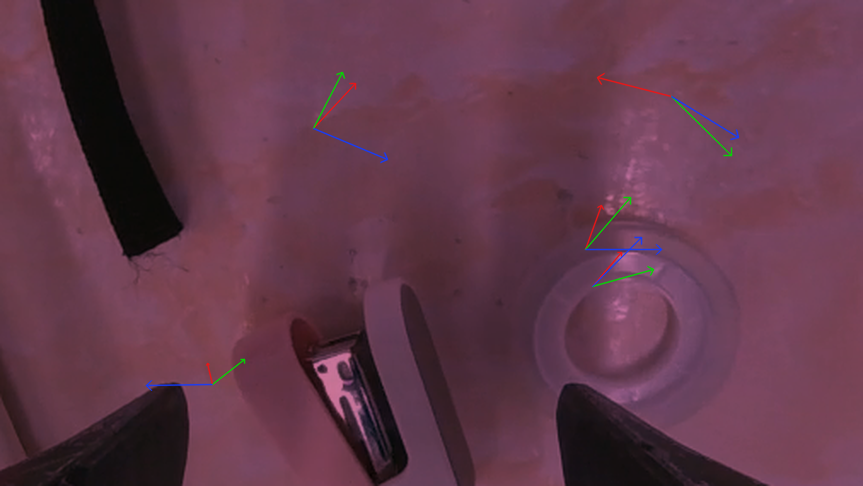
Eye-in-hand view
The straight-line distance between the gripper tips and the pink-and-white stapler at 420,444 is 1.6 centimetres.
